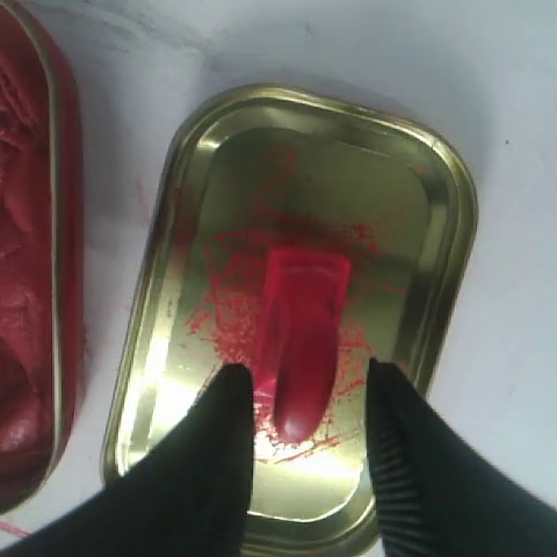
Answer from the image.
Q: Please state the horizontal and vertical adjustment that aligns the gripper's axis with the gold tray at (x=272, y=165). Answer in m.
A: left: 0.010 m, up: 0.039 m
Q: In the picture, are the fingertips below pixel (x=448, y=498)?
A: no
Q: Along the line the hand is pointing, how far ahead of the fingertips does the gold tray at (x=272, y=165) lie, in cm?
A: 5.6 cm
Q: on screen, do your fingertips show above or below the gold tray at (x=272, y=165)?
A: below
